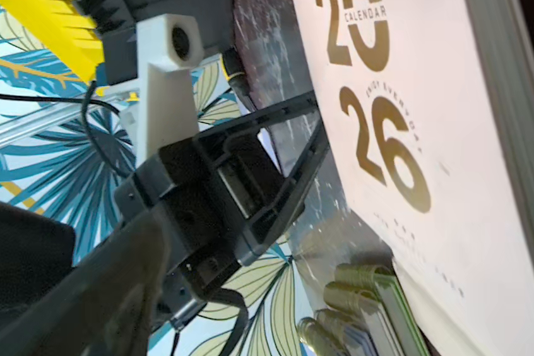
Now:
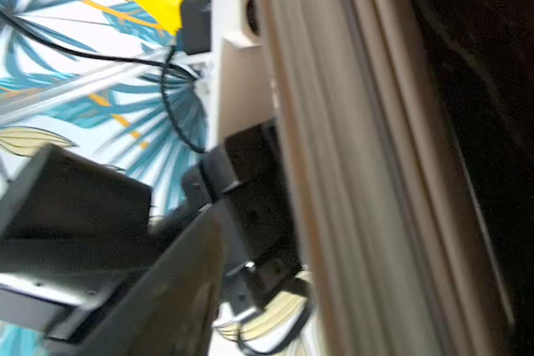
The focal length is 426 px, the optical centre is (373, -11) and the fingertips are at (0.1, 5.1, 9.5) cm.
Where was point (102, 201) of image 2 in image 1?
[21, 239]
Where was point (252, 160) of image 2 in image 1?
[187, 166]
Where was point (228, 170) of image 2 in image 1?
[164, 176]
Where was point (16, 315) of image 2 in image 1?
out of view
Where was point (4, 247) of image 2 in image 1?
out of view
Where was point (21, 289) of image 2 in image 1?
out of view
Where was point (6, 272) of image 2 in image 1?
out of view
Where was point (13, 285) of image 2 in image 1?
out of view
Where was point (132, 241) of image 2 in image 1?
[55, 274]
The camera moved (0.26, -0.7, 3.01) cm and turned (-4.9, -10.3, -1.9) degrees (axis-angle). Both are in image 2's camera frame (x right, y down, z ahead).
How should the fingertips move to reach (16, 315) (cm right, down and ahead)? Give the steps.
In image 1: out of view, so can't triangulate
Depth by eye ≈ 20.2 cm
Right of the camera ≈ -16.9 cm
Down from the camera ≈ 14.5 cm
From the fingertips = (right, down, depth) - fingertips = (-16.9, 14.5, 20.2) - (0.1, 5.1, 9.5) = (-17.0, 9.4, 10.7) cm
Between the fingers? no
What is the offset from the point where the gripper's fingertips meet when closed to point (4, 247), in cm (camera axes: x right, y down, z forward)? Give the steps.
In image 1: out of view, so can't triangulate
Depth by eye ≈ 18.2 cm
Right of the camera ≈ -15.8 cm
Down from the camera ≈ 10.3 cm
From the fingertips = (right, down, depth) - fingertips = (-15.8, 10.3, 18.2) - (0.1, 5.1, 9.5) = (-15.9, 5.2, 8.7) cm
Between the fingers? no
